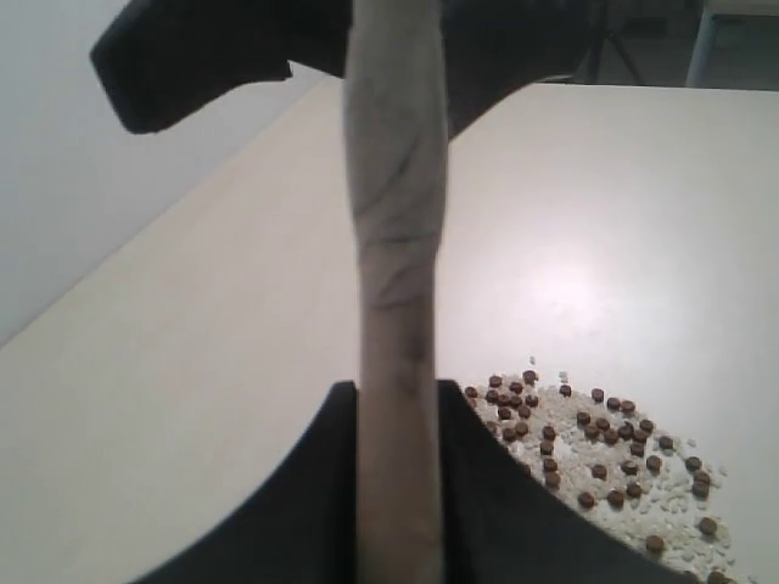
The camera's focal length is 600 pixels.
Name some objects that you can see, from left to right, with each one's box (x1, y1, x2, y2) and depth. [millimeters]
- white granule pile: [464, 371, 757, 584]; 316 mm
- brown round bead: [577, 492, 596, 510]; 307 mm
- brown round bead: [592, 464, 607, 481]; 322 mm
- brown round bead: [607, 489, 624, 509]; 306 mm
- brown round bead: [645, 535, 666, 555]; 286 mm
- brown round bead: [685, 456, 702, 472]; 323 mm
- brown round bead: [697, 517, 718, 537]; 294 mm

